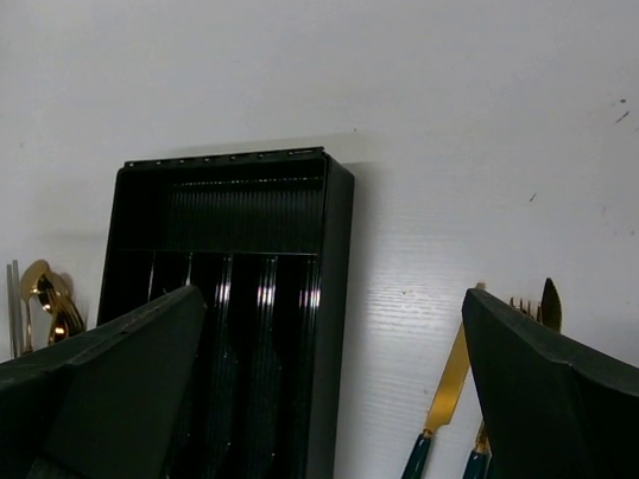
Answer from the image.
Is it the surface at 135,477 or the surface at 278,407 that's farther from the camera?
the surface at 278,407
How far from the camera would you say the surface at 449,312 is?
33.8 centimeters
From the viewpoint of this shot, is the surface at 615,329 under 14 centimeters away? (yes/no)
no
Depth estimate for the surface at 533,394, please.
8.9 centimeters
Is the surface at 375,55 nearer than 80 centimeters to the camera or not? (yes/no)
yes
